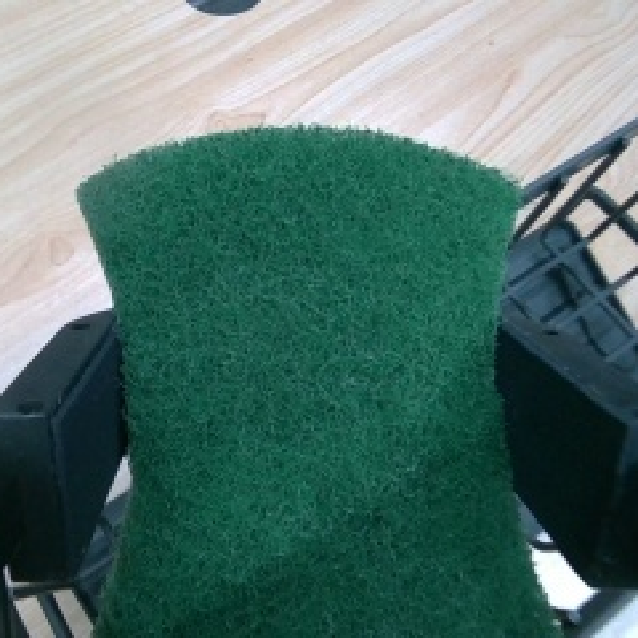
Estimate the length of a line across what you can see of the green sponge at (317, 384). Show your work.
Physical size ≈ 5.4 cm
Edge pixels: (126, 393), (490, 377)
Size in the image = sqrt((490 - 126)^2 + (393 - 377)^2) = 364 px
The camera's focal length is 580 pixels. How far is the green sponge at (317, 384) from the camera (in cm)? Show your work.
Depth = focal length * physical size / size in the image = 580 * 5.4 / 364 = 8.6 cm
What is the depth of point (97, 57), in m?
0.31
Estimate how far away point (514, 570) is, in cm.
8.0
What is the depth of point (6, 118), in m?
0.29
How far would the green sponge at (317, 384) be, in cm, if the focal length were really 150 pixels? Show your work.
Depth = focal length * physical size / size in the image = 150 * 5.4 / 364 = 2.2 cm
